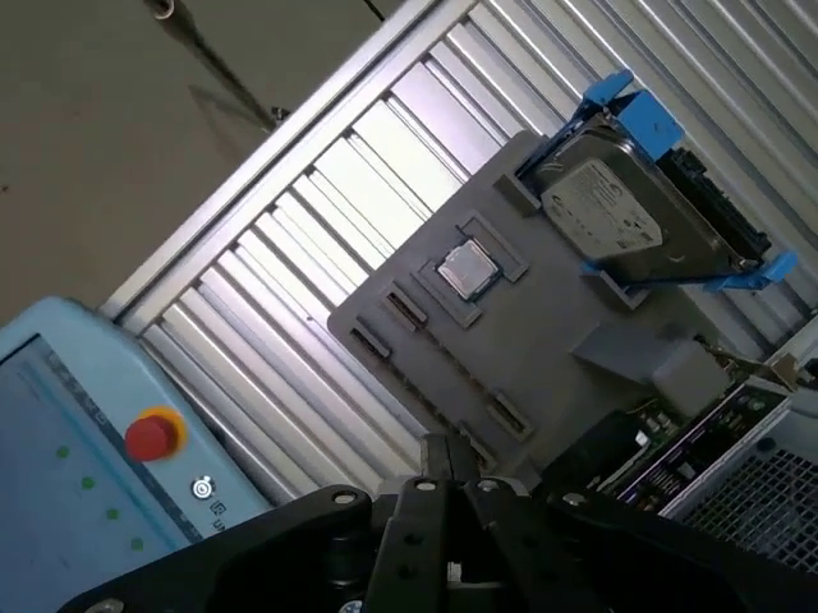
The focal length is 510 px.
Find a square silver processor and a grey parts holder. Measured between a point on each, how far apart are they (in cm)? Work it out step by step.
Square silver processor: pixel (467, 268), depth ≈ 35.8 cm
Grey parts holder: pixel (469, 322), depth ≈ 36.2 cm
Gap in the image plane ≈ 3.8 cm
Depth gap = 36.2 − 35.8 = 0.4 cm
Total distance = √(gap in the image plane² + depth gap²) = √(3.8² + 0.4²) = 3.8 cm
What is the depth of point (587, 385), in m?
0.374
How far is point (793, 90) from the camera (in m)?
0.368
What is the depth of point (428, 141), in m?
0.371
